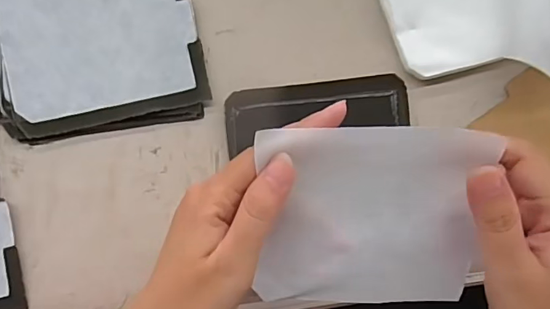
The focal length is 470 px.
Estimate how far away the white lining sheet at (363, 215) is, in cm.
25.6
